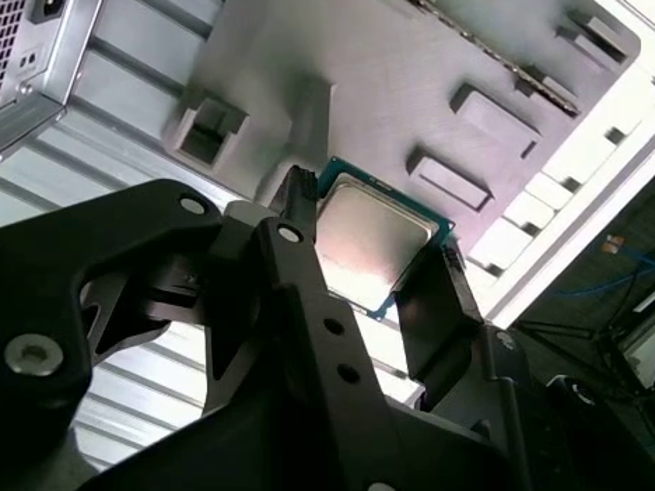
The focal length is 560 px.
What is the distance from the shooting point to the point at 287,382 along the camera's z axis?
82 mm

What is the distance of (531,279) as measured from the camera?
0.413m

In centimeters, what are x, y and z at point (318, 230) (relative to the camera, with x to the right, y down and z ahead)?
(-0.2, -0.4, 14.5)

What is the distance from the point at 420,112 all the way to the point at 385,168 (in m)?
0.041

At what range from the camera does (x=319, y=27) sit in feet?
1.052

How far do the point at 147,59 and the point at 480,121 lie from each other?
0.203 m

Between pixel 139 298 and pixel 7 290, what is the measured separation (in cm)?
3.3

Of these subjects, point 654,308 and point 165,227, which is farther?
point 654,308

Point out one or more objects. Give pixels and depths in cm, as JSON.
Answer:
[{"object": "cpu", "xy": [370, 238], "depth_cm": 14.6}]

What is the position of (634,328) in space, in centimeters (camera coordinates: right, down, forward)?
(75.5, 20.3, 134.5)

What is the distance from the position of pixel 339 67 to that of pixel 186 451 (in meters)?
0.297

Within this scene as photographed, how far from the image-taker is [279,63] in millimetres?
331

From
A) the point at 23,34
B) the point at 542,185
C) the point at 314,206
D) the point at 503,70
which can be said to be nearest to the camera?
the point at 314,206

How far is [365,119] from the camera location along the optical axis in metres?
0.346

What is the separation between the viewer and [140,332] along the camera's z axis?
104 millimetres

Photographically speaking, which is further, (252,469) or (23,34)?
(23,34)

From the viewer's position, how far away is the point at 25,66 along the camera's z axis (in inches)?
11.66

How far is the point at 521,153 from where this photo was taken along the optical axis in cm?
34.7
